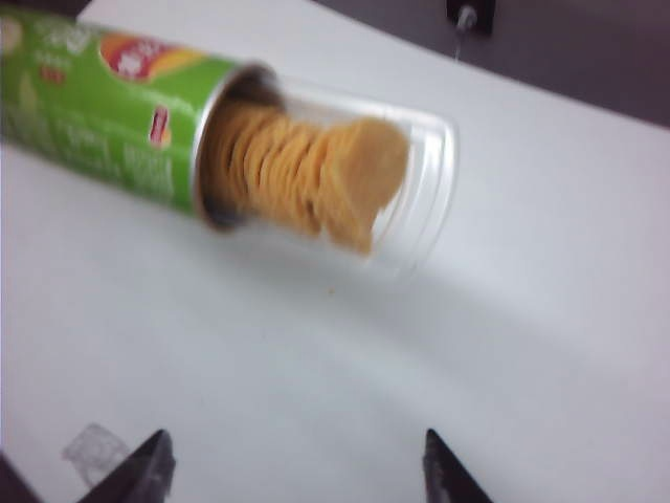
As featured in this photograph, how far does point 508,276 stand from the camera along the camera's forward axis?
0.324m

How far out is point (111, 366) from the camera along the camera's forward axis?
36.2cm

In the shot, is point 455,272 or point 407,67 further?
point 407,67

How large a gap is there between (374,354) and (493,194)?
144 mm

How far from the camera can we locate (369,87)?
0.404 meters

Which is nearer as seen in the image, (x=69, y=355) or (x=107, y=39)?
(x=107, y=39)

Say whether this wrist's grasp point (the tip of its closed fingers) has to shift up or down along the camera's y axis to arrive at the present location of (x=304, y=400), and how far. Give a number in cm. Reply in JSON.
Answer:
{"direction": "down", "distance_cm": 6.5}

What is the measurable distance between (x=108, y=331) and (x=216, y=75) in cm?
28.4

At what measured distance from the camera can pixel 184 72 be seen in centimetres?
16.1

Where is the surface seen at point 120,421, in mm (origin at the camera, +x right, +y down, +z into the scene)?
(-159, 124, 345)

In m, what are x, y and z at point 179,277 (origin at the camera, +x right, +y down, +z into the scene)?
(-0.128, 0.021, 0.378)

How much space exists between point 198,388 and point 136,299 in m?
0.092

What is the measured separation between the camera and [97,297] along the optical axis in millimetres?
387

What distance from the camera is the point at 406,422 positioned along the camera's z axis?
30.5 cm

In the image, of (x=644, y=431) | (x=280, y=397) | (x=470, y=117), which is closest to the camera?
(x=644, y=431)

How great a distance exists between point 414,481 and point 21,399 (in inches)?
11.92

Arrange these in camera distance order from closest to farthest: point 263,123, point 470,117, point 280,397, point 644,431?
point 263,123
point 644,431
point 280,397
point 470,117

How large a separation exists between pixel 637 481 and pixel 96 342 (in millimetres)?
377

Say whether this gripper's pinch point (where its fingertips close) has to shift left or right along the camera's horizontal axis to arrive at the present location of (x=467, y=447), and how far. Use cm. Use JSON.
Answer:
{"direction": "right", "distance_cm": 8.6}

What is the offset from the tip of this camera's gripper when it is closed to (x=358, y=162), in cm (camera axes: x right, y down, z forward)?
(1.4, -6.4, 5.1)

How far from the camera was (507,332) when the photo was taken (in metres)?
0.311

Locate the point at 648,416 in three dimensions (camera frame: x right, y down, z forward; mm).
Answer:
(179, 97, 278)

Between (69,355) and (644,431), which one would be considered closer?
(644,431)

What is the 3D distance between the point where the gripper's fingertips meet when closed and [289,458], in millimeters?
239

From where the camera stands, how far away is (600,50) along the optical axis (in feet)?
2.359

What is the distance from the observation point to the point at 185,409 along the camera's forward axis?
338mm

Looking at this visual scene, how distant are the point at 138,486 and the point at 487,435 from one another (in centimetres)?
25.8
